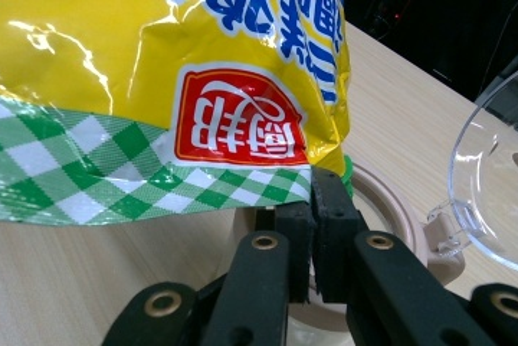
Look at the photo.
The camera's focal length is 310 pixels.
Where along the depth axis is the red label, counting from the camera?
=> 9.0 centimetres.
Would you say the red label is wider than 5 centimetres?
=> No.
